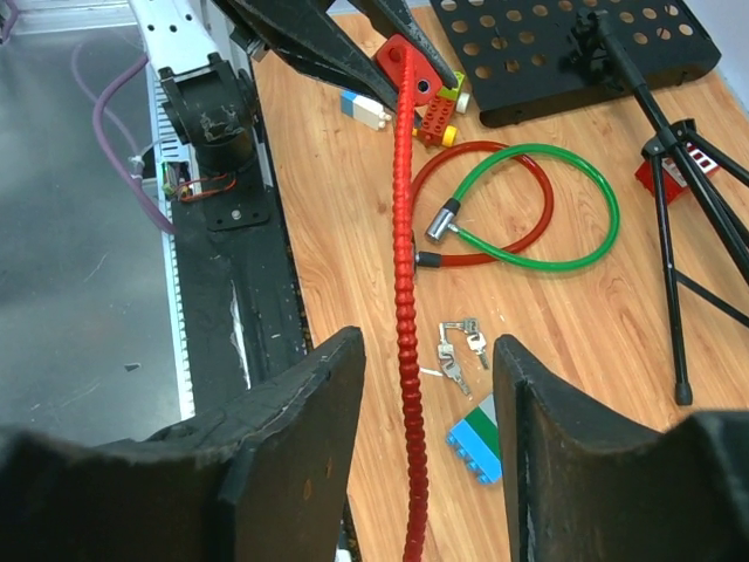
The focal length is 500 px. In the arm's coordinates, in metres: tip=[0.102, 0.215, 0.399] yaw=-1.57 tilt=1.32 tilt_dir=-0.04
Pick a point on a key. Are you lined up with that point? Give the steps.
Key: pixel (478, 342)
Going straight down, the gripper lands at: (385, 462)
Offset right in the image ≈ 0.096 m
Offset up in the image ≈ 0.128 m
Image right, in the arm's axes = (cos(yaw), sin(yaw)) = (cos(-1.57), sin(-1.57)) = (0.001, -1.000)
Image up, in the arm's axes = (-sin(yaw), cos(yaw)) = (1.000, 0.001)
Move = offset right × image right + offset up × image up = 0.096 × (0.001, -1.000) + 0.128 × (1.000, 0.001) = (0.128, -0.096) m
Target = tip + move = (0.102, 0.215) + (0.128, -0.096) = (0.230, 0.119) m
Distance to move = √(0.128² + (-0.096)²) = 0.160 m
Lined up (within 0.02 m)? 0.160 ≥ 0.02, so no
